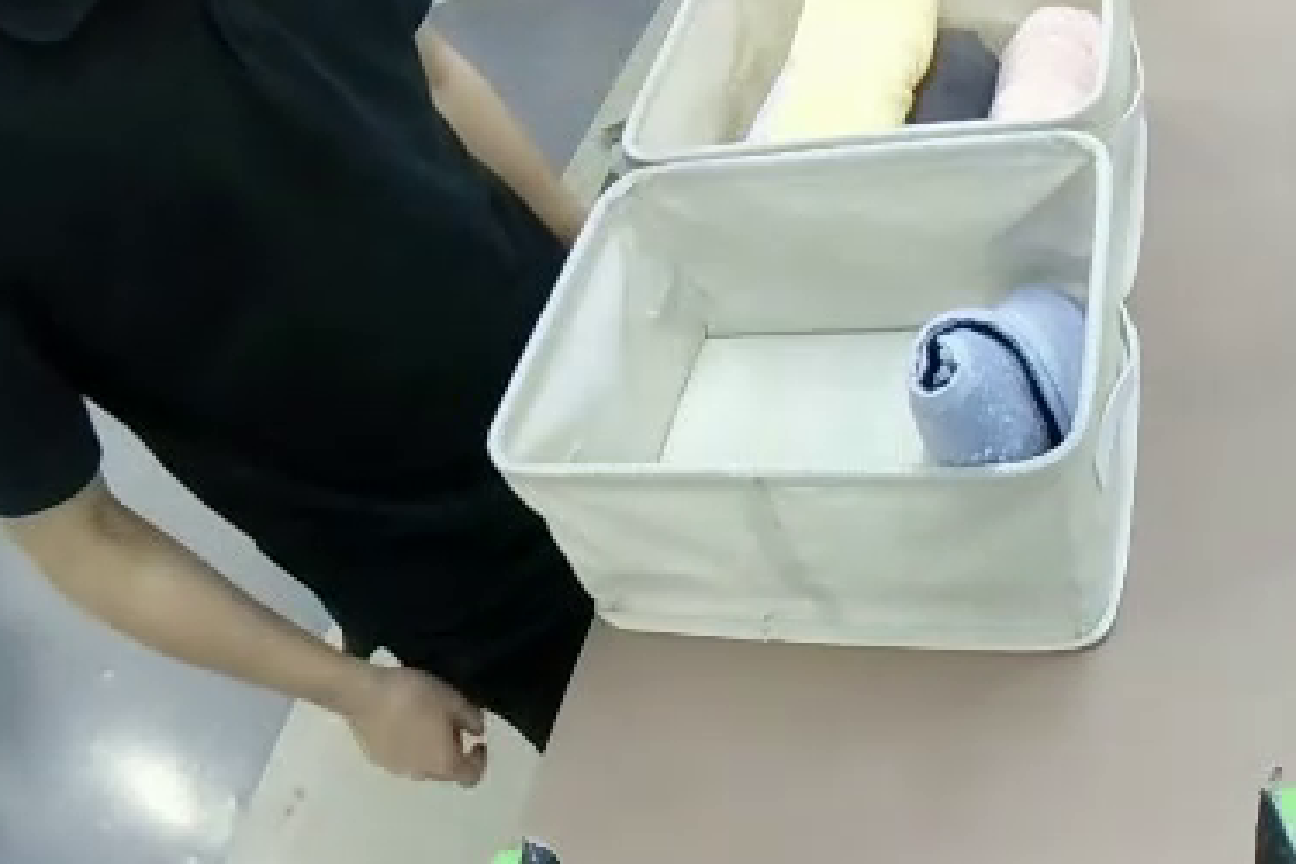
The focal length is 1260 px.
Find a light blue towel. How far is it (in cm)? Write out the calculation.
Position in the image: (997, 371)
Edge pixels: (997, 309), (997, 461)
Size in the image = 461 - 309 = 152 px
Real size: about 6.1 cm
Depth = focal length * real size / size in the image = 1260 * 6.1 / 152 = 50.6 cm
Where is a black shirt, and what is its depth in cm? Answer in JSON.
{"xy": [167, 191], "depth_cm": 60.8}
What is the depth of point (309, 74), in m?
0.659
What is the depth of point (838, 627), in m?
0.615
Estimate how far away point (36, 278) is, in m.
0.584
